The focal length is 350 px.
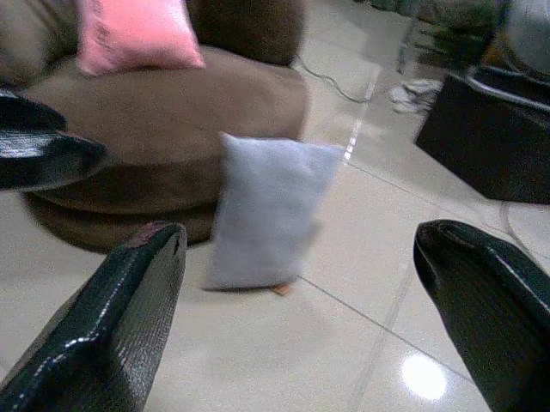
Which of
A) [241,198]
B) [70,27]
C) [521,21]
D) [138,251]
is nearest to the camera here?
[138,251]

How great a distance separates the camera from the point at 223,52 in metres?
1.007

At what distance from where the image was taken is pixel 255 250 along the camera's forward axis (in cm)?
78.7

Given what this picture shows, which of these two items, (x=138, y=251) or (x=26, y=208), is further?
(x=26, y=208)

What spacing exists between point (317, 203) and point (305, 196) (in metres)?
0.046

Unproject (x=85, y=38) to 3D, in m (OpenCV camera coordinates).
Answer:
(-0.410, -0.358, 0.756)

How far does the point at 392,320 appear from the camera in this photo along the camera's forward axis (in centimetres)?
88.4

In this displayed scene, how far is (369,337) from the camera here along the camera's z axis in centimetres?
84.4

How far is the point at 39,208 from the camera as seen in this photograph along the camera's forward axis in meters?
0.842

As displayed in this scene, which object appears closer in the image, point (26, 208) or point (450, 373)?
point (450, 373)

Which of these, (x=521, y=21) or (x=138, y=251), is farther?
(x=521, y=21)

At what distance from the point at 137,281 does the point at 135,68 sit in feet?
2.884

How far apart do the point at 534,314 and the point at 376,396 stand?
2.677 ft

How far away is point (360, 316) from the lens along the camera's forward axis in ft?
2.895

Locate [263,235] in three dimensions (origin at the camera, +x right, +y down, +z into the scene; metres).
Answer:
(-0.024, 0.072, 0.762)

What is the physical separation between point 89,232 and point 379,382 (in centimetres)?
75.4

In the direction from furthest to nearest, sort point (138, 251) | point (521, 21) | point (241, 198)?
1. point (521, 21)
2. point (241, 198)
3. point (138, 251)

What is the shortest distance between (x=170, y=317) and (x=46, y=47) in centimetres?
98.6

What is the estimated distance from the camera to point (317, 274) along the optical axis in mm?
961

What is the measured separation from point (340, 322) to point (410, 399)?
215 millimetres

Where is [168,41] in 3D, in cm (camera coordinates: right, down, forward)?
(-24.7, -37.5, 80.9)

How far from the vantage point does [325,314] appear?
0.876 meters

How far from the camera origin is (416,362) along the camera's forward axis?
0.813 metres
